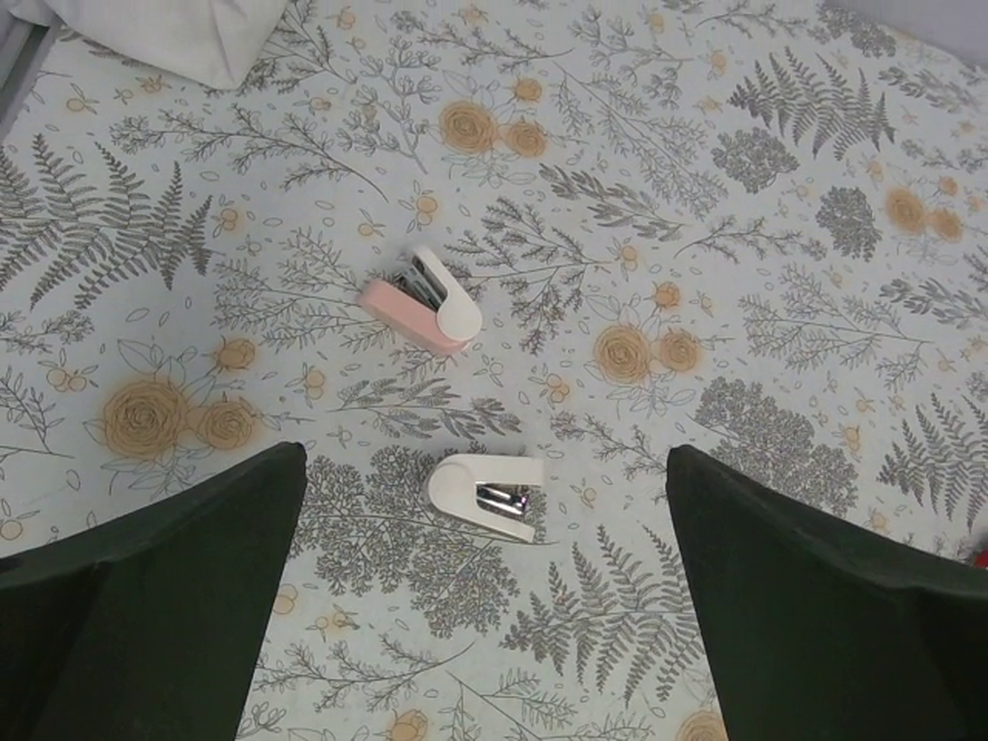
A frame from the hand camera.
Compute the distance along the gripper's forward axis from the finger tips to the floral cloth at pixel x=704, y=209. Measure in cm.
about 28.7 cm

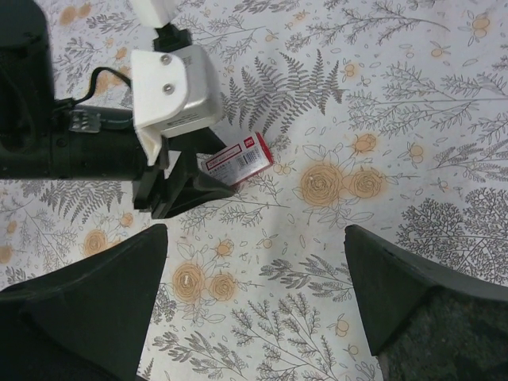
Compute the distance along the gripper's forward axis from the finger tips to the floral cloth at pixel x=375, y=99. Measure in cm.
about 18.0 cm

